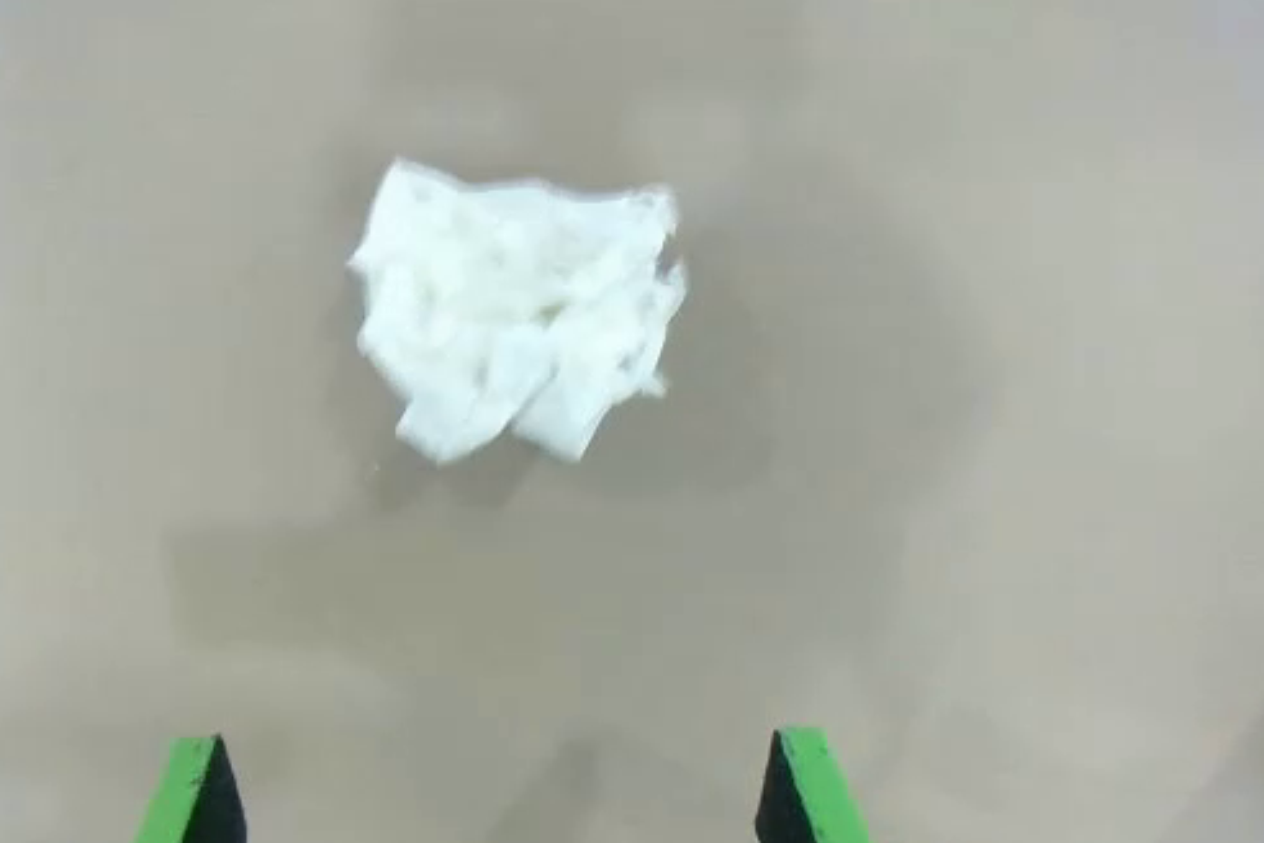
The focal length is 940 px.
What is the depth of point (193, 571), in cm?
19.2
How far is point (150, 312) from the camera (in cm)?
17.1
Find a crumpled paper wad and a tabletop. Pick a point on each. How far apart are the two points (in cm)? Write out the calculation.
Crumpled paper wad: pixel (522, 345), depth ≈ 15.6 cm
Tabletop: pixel (1046, 278), depth ≈ 17.5 cm
Gap in the image plane ≈ 10.9 cm
Depth gap = 17.5 - 15.6 = 1.9 cm
Straight-line distance = √(gap in the image plane² + depth gap²) = √(10.9² + 1.9²) = 11.1 cm
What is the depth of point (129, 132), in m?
0.157
